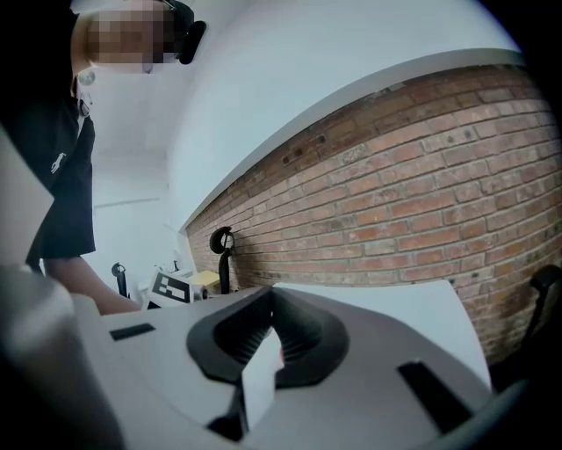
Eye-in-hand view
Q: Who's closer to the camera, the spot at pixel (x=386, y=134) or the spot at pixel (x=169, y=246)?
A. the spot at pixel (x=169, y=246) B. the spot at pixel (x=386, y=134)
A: B. the spot at pixel (x=386, y=134)
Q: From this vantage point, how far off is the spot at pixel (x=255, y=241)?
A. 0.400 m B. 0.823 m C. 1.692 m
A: B. 0.823 m
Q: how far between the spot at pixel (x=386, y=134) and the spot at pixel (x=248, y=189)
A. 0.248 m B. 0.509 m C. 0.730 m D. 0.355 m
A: C. 0.730 m
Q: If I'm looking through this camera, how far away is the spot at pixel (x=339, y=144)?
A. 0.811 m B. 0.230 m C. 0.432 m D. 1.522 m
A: C. 0.432 m
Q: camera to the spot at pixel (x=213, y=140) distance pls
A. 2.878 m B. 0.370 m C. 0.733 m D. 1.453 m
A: C. 0.733 m
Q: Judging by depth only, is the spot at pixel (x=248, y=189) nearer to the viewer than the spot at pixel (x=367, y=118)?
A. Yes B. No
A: B. No
